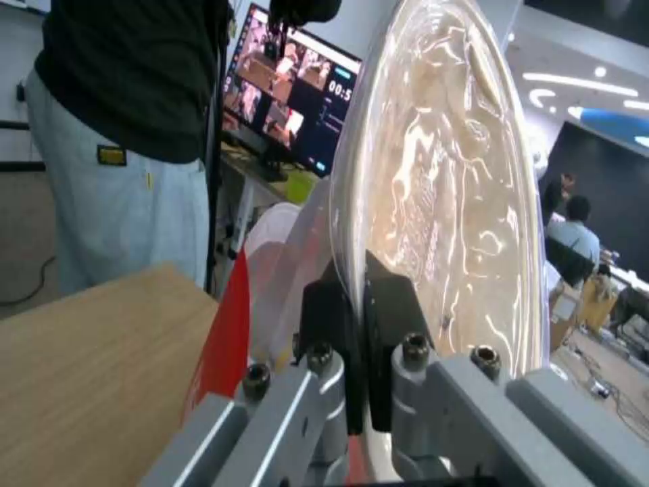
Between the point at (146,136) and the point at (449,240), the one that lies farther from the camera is the point at (146,136).
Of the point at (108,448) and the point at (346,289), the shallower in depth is the point at (346,289).
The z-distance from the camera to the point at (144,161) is 67cm.
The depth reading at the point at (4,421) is 32cm.
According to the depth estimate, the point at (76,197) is 65cm from the camera.
